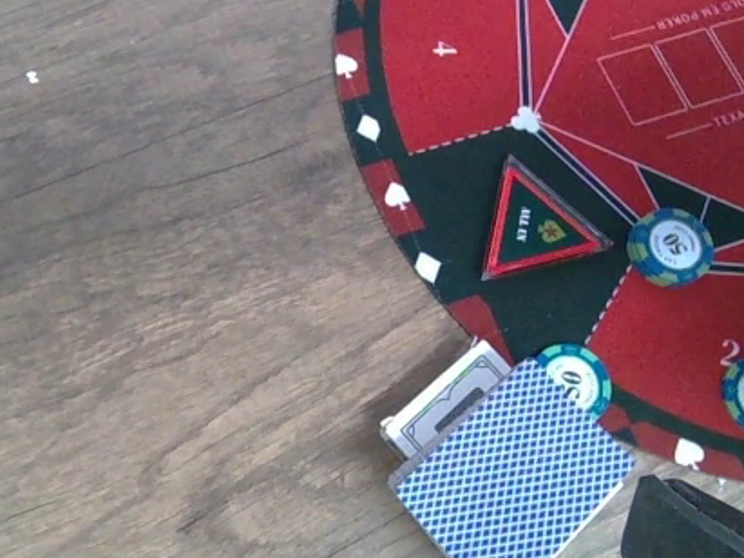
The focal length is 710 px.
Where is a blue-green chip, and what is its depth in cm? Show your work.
Position in the image: (668, 247)
Edge pixels: (633, 266), (706, 229)
Apparent span = sqrt((706 - 633)**2 + (266 - 229)**2) = 82 px
Actual span ~ 4.3 cm
Distance = focal length * actual span / apparent span = 710 * 4.3 / 82 = 37.2 cm
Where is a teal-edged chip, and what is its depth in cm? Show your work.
Position in the image: (571, 365)
Edge pixels: (552, 346), (609, 403)
Apparent span = sqrt((609 - 552)**2 + (403 - 346)**2) = 81 px
Actual span ~ 3.7 cm
Distance = focal length * actual span / apparent span = 710 * 3.7 / 81 = 32.4 cm
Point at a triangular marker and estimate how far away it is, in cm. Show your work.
Position in the image: (538, 232)
Edge pixels: (495, 217), (609, 239)
Apparent span = sqrt((609 - 495)**2 + (239 - 217)**2) = 116 px
Actual span ~ 6.1 cm
Distance = focal length * actual span / apparent span = 710 * 6.1 / 116 = 37.3 cm
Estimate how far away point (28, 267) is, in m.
0.360
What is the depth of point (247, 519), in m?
0.325
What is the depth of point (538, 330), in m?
0.354
